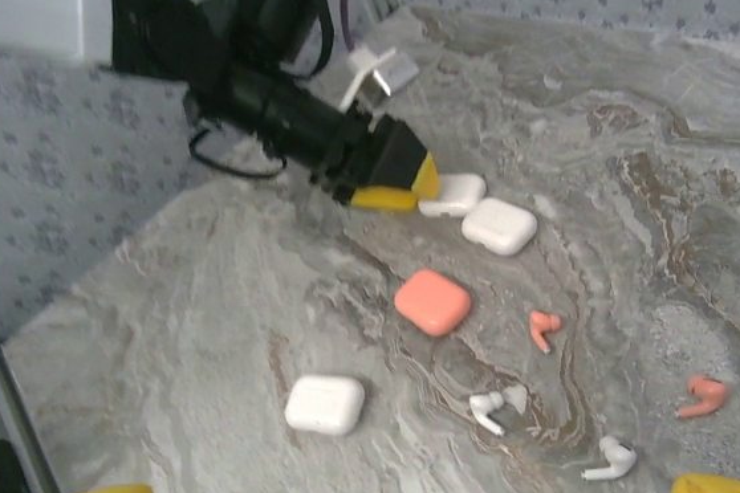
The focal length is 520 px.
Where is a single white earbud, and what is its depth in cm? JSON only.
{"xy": [608, 456], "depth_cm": 30.2}
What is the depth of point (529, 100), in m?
0.537
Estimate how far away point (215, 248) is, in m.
0.568
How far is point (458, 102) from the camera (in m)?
0.576
